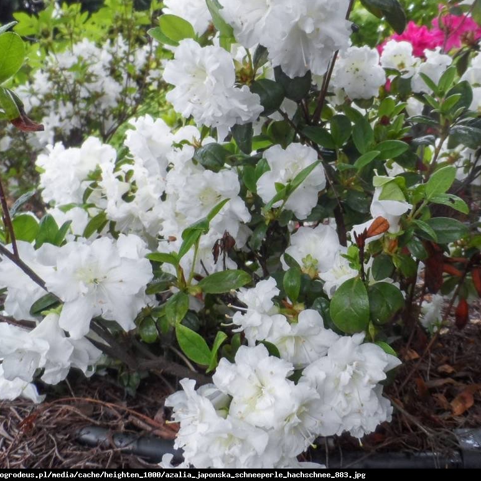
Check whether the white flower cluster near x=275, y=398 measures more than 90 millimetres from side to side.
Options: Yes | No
Yes

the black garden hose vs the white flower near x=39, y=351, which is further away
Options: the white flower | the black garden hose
the black garden hose

